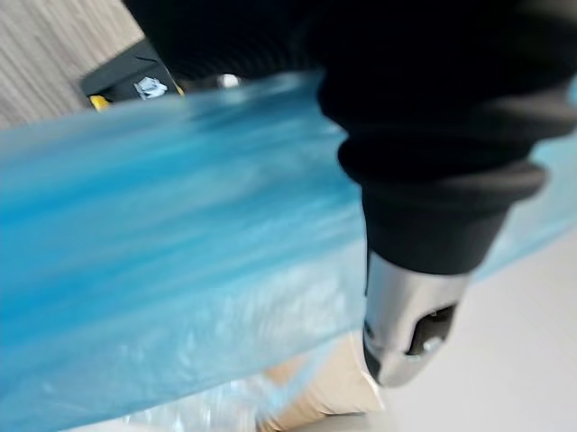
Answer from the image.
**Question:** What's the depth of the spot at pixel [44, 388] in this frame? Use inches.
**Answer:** I'd estimate 5.8 inches.

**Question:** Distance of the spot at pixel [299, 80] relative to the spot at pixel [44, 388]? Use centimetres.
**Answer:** Best guess: 21.0 centimetres.

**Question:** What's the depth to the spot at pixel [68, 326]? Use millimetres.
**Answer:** About 149 millimetres.

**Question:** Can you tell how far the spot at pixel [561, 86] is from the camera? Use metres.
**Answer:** The camera is 0.079 metres from the spot at pixel [561, 86].

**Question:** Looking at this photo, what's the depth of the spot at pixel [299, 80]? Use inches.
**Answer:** Approximately 4.9 inches.

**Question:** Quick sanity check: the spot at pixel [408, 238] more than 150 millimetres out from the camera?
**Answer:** No.

